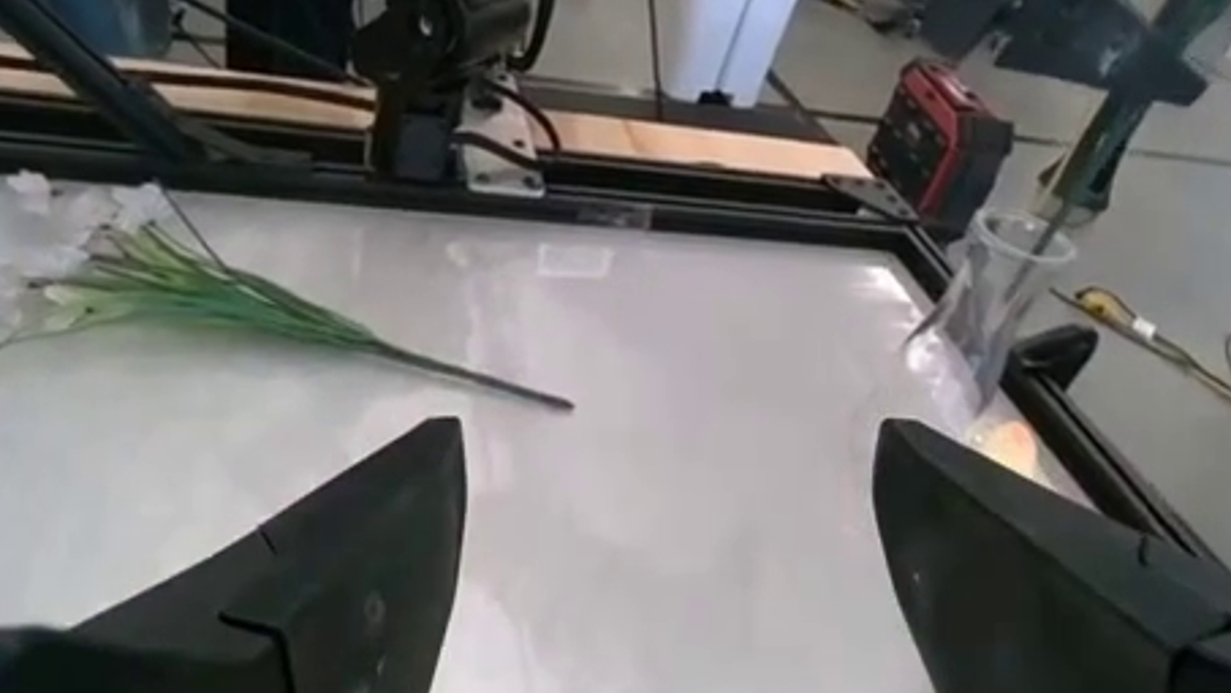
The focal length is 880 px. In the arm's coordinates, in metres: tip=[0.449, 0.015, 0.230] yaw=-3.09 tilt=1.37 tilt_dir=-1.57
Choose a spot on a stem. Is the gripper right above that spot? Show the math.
Stem: at (384, 349)
Going straight down, the gripper lands: below the image
Error right in the image ≈ -0.079 m
Error up in the image ≈ 0.284 m
Image right, in the arm's axes = (cos(yaw), sin(yaw)) = (cos(-3.09), sin(-3.09)) = (-0.999, -0.052)
Image up, in the arm's axes = (-sin(yaw), cos(yaw)) = (0.052, -0.999)
Move = error right * image right + error up * image up = -0.079 * (-0.999, -0.052) + 0.284 * (0.052, -0.999) = (0.094, -0.280) m
Goal = tip + move = (0.449, 0.015) + (0.094, -0.280) = (0.543, -0.265) m
Length of the move = sqrt(0.094^2 + (-0.280)^2) = 0.295 m
Lined up (within 0.02 m)? 0.295 >= 0.02, so no
